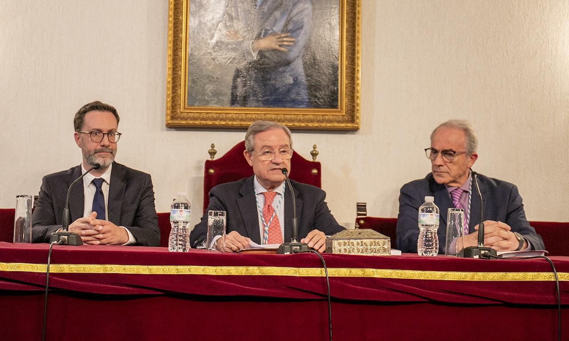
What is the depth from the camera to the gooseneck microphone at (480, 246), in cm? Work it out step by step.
Opposite edges: (475, 172), (469, 258)
True size across the view ≈ 35.7 cm
Apparent size = √((475 − 469)² + (258 − 172)²) = 86 px
Focal length ≈ 590 px
Depth = focal length × true size / apparent size = 590 × 35.7 / 86 = 244.9 cm
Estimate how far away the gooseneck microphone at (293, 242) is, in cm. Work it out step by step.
Opposite edges: (285, 168), (280, 253)
True size across the view ≈ 34.7 cm
Apparent size = √((285 − 280)² + (253 − 168)²) = 85 px
Depth = focal length × true size / apparent size = 590 × 34.7 / 85 = 240.9 cm
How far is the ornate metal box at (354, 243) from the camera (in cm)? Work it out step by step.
Opposite edges: (325, 242), (390, 242)
True size across the view ≈ 26.9 cm
Apparent size = 390 − 325 = 65 px
Depth = focal length × true size / apparent size = 590 × 26.9 / 65 = 244.2 cm
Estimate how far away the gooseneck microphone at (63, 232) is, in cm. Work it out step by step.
Opposite edges: (94, 164), (76, 246)
True size across the view ≈ 35.1 cm
Apparent size = √((94 − 76)² + (246 − 164)²) = 84 px
Depth = focal length × true size / apparent size = 590 × 35.1 / 84 = 246.5 cm
